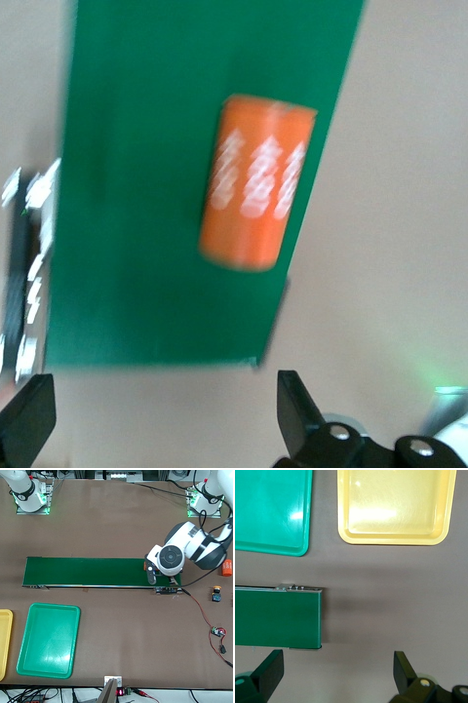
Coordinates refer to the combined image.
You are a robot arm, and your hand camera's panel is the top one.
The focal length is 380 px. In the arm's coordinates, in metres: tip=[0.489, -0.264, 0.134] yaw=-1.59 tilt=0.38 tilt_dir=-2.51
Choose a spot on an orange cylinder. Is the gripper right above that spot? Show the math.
Orange cylinder: at (254, 194)
Going straight down, the gripper lands at: (145, 292)
Error right in the picture ≈ 0.059 m
Error up in the picture ≈ 0.065 m
Picture right, in the arm's axes = (cos(yaw), sin(yaw)) = (cos(-1.59), sin(-1.59)) = (-0.019, -1.000)
Picture up, in the arm's axes = (-sin(yaw), cos(yaw)) = (1.000, -0.019)
Move = error right × picture right + error up × picture up = 0.059 × (-0.019, -1.000) + 0.065 × (1.000, -0.019) = (0.064, -0.060) m
New position = tip + move = (0.489, -0.264) + (0.064, -0.060) = (0.553, -0.324) m
Distance to move = √(0.064² + (-0.060)²) = 0.088 m
Lined up (within 0.02 m)? 0.088 ≥ 0.02, so no
